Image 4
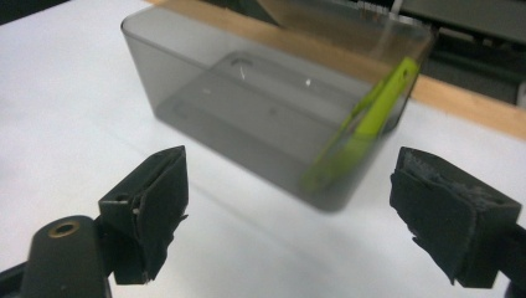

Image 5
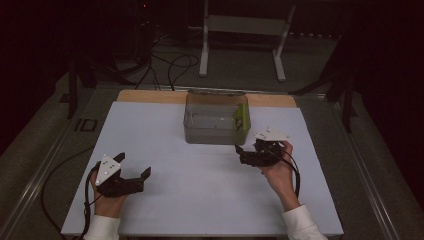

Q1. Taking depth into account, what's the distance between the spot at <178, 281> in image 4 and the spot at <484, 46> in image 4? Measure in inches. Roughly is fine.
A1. 84

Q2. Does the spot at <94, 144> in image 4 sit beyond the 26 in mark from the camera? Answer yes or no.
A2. no

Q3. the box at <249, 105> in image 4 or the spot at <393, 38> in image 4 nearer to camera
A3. box at <249, 105> in image 4

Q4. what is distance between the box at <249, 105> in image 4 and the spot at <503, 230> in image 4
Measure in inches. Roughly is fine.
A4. 6

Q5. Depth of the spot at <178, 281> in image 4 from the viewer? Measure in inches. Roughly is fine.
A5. 8

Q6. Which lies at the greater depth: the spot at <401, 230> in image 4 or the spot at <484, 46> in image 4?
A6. spot at <484, 46> in image 4

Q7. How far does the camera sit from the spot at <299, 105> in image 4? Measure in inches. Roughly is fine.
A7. 12

